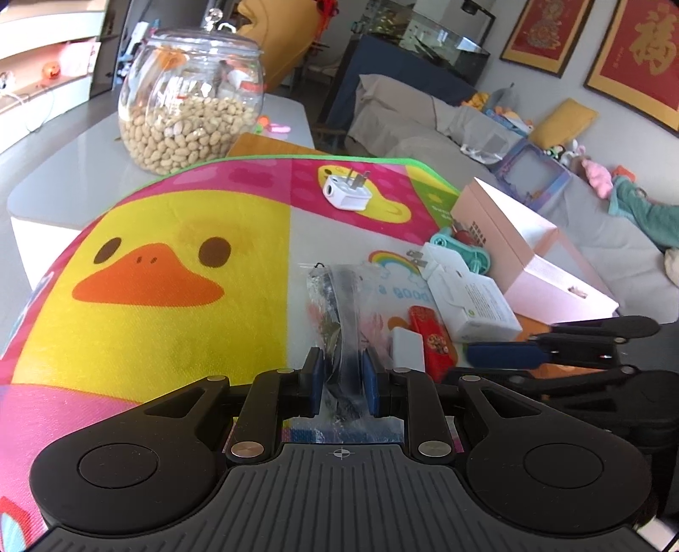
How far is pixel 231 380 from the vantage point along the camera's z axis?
5.60 inches

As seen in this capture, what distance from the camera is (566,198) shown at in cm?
106.0

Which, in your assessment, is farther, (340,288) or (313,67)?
(313,67)

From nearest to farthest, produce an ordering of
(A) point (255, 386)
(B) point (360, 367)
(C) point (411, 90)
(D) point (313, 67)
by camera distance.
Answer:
(A) point (255, 386) → (B) point (360, 367) → (C) point (411, 90) → (D) point (313, 67)

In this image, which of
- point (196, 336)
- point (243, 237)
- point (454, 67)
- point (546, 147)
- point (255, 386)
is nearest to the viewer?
point (255, 386)

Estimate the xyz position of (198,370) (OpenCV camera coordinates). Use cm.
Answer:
(-6.8, 4.4, 13.8)

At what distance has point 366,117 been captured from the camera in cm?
171.0

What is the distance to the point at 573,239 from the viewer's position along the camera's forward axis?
3.287 feet

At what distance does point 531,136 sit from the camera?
1354 millimetres

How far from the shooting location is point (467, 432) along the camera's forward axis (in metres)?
0.076

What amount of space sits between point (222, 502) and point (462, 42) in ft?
9.387

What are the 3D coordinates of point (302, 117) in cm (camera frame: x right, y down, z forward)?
(-13.8, -59.4, 105.6)

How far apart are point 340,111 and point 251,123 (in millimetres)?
1776

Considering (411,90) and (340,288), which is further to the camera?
(411,90)

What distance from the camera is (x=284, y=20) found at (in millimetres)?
1324

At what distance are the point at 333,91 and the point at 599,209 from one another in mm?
1901

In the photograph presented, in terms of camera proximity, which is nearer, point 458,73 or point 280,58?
point 280,58

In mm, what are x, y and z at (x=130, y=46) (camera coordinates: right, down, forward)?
(-1980, -2195, 1877)

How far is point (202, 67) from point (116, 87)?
8.848 ft

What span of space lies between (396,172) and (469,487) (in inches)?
18.85

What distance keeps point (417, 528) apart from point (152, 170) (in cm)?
56.8

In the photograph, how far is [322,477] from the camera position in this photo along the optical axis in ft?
0.171

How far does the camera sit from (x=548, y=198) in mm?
1111
